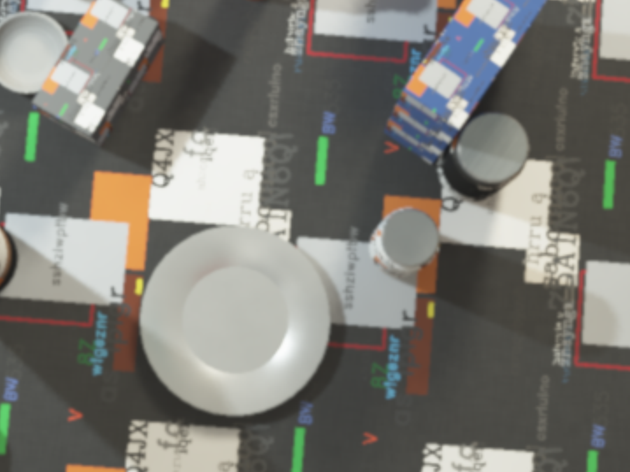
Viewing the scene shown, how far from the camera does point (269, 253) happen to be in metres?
1.36

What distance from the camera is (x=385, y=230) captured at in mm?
1245

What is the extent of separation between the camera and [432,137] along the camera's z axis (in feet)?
4.16

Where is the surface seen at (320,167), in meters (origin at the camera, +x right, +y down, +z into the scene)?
(0.006, -0.073, 1.383)

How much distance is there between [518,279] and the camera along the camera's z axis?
1.38m

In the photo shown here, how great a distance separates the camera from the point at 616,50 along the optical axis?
1.40 metres

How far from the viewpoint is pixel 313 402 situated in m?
1.36

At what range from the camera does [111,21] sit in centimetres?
131.1

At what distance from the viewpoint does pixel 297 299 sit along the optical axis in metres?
1.36

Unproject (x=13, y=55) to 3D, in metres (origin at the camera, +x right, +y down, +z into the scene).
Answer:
(-0.320, -0.192, 1.381)

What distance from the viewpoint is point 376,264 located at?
1350mm
